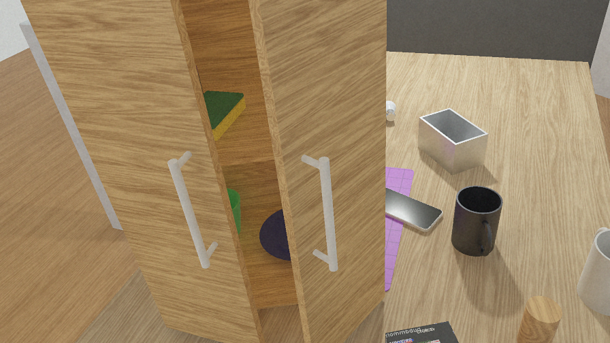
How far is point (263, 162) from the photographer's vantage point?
966 mm

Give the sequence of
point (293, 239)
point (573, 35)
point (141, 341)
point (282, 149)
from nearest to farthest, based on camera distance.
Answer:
point (282, 149) < point (293, 239) < point (141, 341) < point (573, 35)

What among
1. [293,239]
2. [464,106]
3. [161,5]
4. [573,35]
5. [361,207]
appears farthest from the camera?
[573,35]

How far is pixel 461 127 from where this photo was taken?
113.2cm

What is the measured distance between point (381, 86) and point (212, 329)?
1.556ft

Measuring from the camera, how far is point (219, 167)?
545mm

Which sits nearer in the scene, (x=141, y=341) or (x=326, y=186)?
(x=326, y=186)

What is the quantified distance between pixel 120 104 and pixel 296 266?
28.2 centimetres

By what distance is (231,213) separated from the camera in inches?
23.09

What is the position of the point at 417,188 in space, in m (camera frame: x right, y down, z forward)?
(0.256, 0.038, 1.055)

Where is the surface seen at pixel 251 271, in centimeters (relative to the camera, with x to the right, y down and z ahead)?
(-10.2, 19.2, 89.0)

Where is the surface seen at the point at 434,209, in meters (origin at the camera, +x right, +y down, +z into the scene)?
(0.273, 0.079, 0.977)

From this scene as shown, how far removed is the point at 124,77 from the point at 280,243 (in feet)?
1.726

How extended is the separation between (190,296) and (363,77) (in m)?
0.430

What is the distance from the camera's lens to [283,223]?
0.982 meters

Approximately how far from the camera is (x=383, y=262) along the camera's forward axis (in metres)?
0.759

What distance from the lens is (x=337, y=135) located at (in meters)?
0.536

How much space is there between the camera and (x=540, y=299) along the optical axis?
69.1 centimetres

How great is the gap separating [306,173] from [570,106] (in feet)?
3.490

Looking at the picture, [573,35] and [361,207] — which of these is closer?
[361,207]

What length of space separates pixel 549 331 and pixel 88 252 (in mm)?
2221

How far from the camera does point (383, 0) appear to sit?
51.1 centimetres
